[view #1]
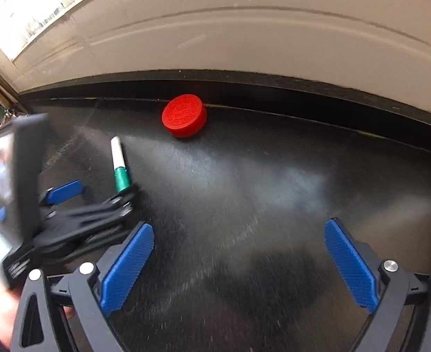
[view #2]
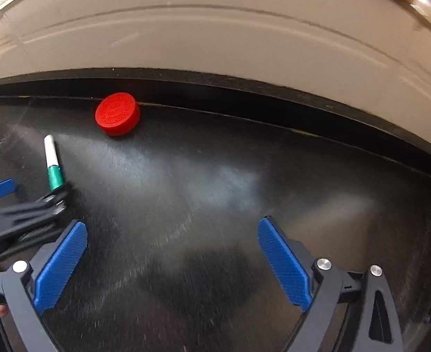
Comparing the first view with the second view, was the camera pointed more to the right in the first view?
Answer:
no
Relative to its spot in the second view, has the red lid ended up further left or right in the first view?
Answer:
right
